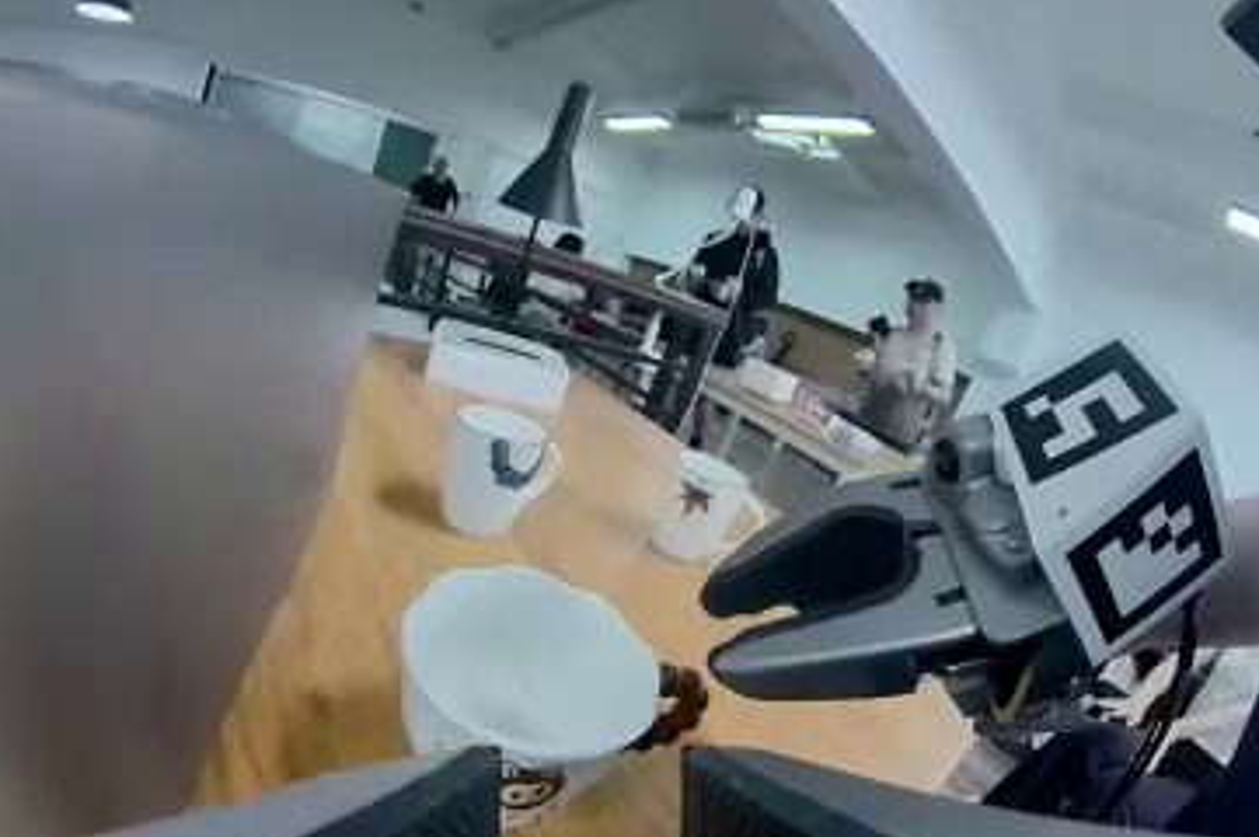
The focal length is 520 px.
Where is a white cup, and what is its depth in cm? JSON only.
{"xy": [500, 465], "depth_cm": 39.0}
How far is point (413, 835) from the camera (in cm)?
7.2
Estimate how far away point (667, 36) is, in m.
3.700
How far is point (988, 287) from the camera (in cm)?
361.2
